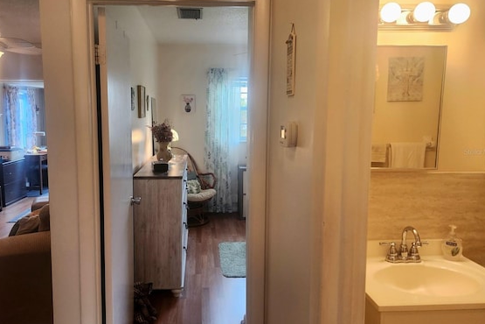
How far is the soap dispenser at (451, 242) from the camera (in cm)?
148.8
